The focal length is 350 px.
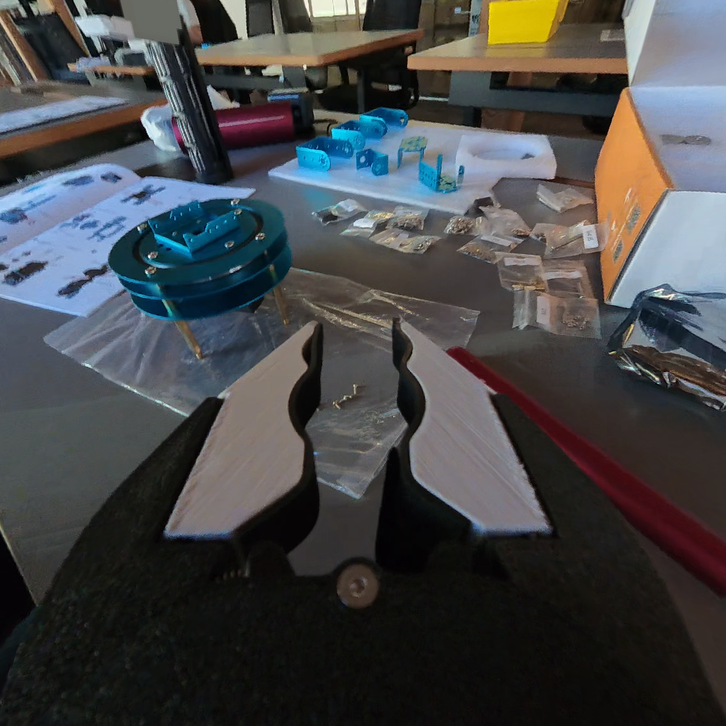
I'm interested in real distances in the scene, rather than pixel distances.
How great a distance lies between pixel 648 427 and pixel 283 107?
67.8 centimetres

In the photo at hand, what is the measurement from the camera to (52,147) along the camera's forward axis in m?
0.906

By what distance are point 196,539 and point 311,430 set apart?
0.514 ft

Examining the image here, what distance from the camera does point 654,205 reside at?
218 mm

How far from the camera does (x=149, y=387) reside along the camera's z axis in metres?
0.255

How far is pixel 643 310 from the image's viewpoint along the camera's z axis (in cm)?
23.5

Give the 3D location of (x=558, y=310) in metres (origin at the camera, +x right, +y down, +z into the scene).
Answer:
(0.149, -0.041, 0.271)

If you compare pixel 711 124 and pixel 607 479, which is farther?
pixel 711 124

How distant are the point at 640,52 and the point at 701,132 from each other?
0.126m

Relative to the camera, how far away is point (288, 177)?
0.510m

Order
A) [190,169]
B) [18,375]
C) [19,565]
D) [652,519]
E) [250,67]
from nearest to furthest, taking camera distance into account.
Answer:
[652,519]
[19,565]
[18,375]
[190,169]
[250,67]

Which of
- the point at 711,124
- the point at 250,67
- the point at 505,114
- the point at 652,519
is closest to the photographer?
the point at 652,519

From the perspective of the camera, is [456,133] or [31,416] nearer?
[31,416]

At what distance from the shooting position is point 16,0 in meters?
2.741

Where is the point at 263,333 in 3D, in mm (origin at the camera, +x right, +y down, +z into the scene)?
(-81, -25, 286)

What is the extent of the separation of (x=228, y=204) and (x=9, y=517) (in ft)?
0.806

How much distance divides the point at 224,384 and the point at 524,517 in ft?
0.742

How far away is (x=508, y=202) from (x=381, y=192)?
0.154 m

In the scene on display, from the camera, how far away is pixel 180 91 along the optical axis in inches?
17.36

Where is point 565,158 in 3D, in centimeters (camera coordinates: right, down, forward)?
(27.6, -28.1, 48.3)

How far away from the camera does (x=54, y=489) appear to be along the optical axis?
0.206 metres

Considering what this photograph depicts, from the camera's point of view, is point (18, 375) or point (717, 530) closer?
point (717, 530)

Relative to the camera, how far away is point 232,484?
71 millimetres
